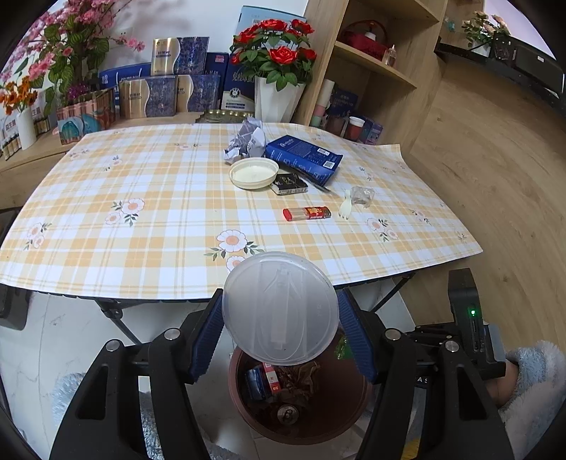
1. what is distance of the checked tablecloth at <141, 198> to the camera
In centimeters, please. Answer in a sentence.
In camera coordinates, the checked tablecloth at <141, 198> has a depth of 29.8 centimeters.
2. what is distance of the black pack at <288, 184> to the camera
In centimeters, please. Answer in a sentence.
In camera coordinates, the black pack at <288, 184> has a depth of 38.5 centimeters.
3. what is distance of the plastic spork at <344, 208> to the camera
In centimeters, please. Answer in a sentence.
In camera coordinates, the plastic spork at <344, 208> has a depth of 39.8 centimeters.
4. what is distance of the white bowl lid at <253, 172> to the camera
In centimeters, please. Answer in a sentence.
In camera coordinates, the white bowl lid at <253, 172> has a depth of 40.6 centimeters.
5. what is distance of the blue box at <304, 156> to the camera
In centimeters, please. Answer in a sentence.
In camera coordinates, the blue box at <304, 156> has a depth of 43.2 centimeters.
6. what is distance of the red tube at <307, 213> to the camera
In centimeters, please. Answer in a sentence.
In camera coordinates, the red tube at <307, 213> has a depth of 34.8 centimeters.
